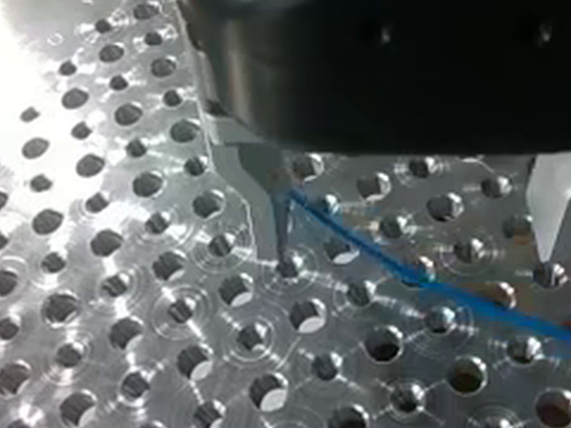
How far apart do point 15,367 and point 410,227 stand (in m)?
0.103

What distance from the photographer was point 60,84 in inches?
9.29

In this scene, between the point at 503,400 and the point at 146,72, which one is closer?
the point at 503,400

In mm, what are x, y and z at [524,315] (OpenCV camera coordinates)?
(55, 23, 163)

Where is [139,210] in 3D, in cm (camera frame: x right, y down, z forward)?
(-4.0, -0.1, 20.3)

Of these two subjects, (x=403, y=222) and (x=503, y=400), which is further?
(x=403, y=222)

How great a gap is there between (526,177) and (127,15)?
14.4 centimetres

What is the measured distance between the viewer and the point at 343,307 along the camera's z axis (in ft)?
0.570

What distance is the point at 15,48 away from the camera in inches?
9.84

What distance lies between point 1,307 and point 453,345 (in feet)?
0.379

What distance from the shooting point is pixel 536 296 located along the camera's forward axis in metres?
0.164

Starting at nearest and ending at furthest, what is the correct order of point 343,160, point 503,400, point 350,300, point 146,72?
point 503,400 → point 350,300 → point 343,160 → point 146,72

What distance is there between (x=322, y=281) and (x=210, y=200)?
0.042 meters

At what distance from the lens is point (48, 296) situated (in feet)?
0.637

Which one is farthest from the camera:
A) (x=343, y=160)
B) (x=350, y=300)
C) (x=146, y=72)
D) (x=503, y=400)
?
(x=146, y=72)

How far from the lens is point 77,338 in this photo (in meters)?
0.185

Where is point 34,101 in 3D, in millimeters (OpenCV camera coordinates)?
(-77, -35, 234)

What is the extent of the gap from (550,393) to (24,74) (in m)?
0.186

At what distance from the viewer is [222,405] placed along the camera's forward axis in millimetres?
168

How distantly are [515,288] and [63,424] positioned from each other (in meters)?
0.110

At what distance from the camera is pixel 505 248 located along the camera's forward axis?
17.3 cm

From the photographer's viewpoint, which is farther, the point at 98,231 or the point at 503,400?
the point at 98,231

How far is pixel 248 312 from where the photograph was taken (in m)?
0.179
